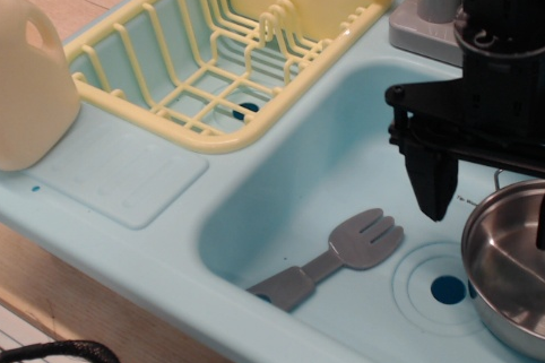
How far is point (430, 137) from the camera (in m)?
0.297
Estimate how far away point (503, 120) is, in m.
0.268
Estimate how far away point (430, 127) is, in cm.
29.6
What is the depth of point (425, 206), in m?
0.323
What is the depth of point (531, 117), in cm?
26.3
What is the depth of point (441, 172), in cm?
31.4
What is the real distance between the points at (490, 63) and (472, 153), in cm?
5.6
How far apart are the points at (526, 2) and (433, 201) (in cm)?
11.9
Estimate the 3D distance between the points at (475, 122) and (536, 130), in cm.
2.4
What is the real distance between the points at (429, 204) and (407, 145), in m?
0.038
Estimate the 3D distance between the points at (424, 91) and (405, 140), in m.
0.023
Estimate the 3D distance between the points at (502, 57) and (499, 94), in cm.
2.6
